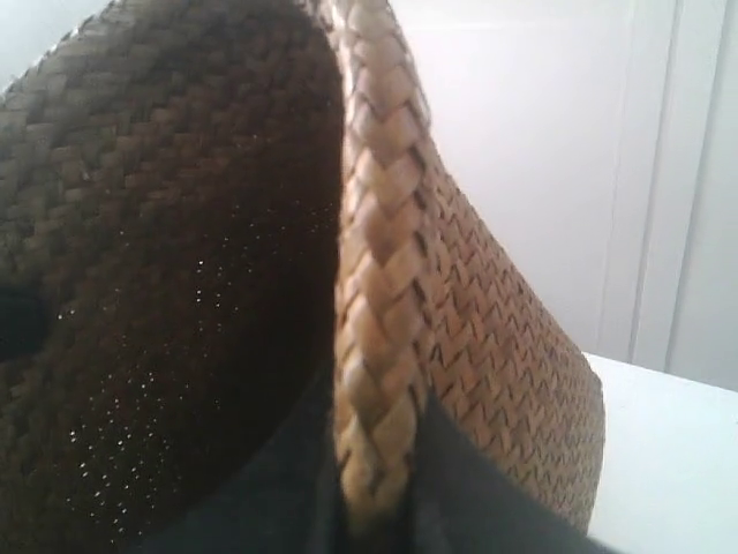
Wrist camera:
Find the distance between the spot at pixel [659, 538] and the camera. Tell me briefly.
Answer: It's 47.7 centimeters away.
i need the depth for the spot at pixel [698, 240]
Tell me briefly.
Answer: The depth is 72.3 centimeters.
How much extra distance from the camera does the spot at pixel [563, 83] have compared with the spot at pixel [627, 398]? Tell me briefly.
Answer: It's 12.8 centimeters deeper.
